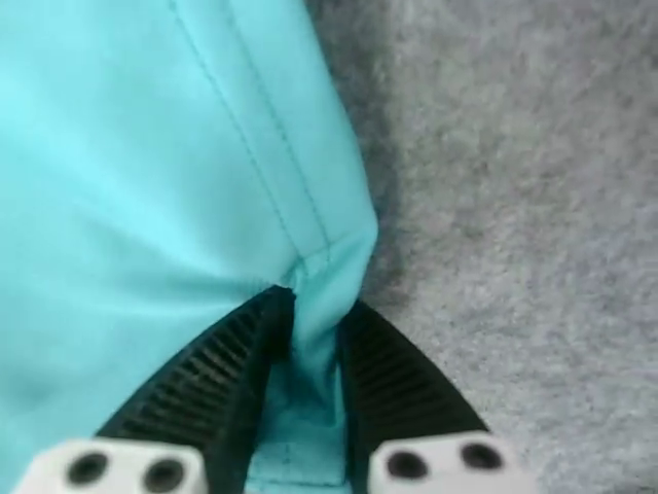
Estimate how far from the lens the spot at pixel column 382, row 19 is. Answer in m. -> 0.088 m
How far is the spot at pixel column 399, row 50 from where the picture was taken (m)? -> 0.091 m
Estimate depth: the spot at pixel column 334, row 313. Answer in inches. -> 4.5 in
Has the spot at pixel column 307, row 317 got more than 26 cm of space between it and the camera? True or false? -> false
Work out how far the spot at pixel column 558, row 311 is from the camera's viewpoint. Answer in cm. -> 12.2 cm
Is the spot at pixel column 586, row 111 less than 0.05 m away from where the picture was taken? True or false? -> false
